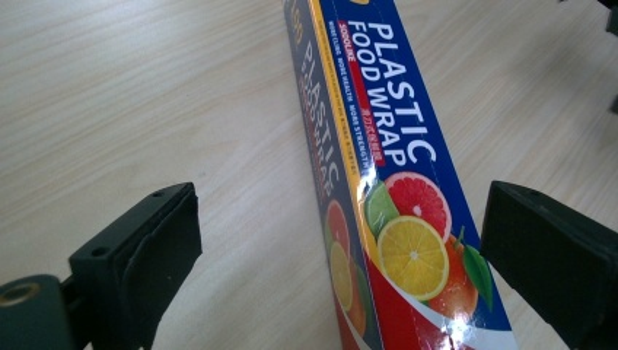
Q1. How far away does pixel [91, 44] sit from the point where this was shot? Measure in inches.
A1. 7.6 in

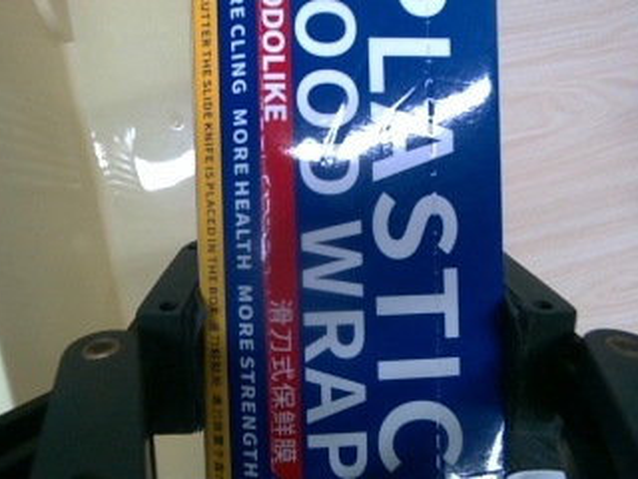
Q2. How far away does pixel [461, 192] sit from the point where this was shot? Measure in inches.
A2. 3.2 in

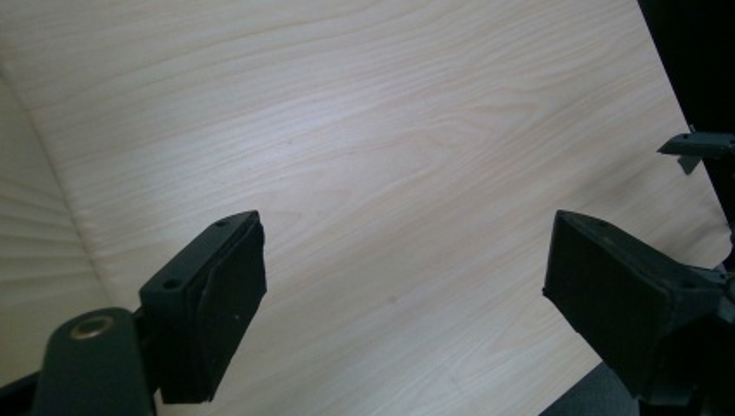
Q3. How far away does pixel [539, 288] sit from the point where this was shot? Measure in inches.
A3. 12.9 in

